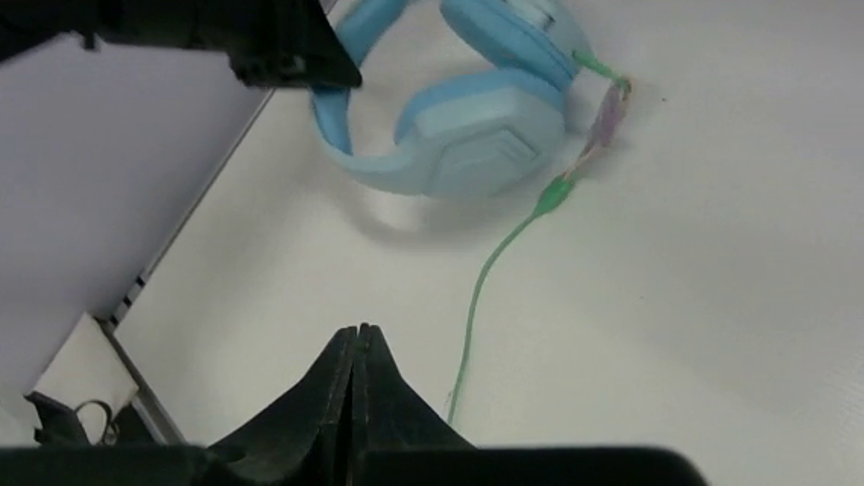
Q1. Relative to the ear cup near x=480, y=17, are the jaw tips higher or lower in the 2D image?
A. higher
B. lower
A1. B. lower

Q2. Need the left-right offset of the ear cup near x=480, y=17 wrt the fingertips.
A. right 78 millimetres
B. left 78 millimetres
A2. A. right 78 millimetres

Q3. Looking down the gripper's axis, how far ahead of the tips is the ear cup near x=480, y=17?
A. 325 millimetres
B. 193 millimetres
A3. A. 325 millimetres

